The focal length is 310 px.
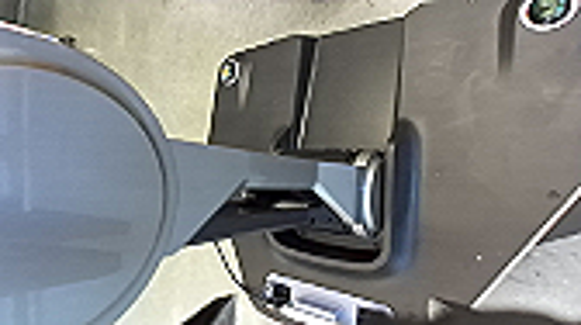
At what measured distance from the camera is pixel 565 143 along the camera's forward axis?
35.5 centimetres

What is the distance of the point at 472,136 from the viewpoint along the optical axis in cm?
40.5

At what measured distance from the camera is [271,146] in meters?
0.587

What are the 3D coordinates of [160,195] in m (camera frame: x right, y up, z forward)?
(-0.072, -0.019, 0.176)

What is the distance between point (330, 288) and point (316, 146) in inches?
9.54

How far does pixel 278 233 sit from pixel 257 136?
0.635 ft

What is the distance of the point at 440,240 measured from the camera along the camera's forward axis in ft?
1.310

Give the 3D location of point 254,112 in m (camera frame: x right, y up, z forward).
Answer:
(-0.072, 0.102, 0.634)

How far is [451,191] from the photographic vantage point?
15.92 inches

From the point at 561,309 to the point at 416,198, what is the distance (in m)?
0.408

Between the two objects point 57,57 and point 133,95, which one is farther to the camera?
point 133,95

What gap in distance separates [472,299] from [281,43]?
52.9cm

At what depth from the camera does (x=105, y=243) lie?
155mm

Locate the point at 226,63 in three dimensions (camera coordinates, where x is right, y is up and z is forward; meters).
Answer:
(-0.137, 0.214, 0.676)

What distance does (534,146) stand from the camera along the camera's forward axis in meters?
0.370

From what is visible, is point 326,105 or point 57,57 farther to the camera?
point 326,105

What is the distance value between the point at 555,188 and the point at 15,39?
0.475m

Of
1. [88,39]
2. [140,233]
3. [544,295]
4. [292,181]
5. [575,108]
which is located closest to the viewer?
[140,233]

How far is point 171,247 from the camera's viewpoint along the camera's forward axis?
0.190m

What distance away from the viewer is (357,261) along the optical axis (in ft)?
1.437

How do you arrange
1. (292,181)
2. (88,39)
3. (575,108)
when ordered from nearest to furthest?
(292,181)
(575,108)
(88,39)

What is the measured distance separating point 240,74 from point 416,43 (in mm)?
357

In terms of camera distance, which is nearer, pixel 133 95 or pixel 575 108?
pixel 133 95
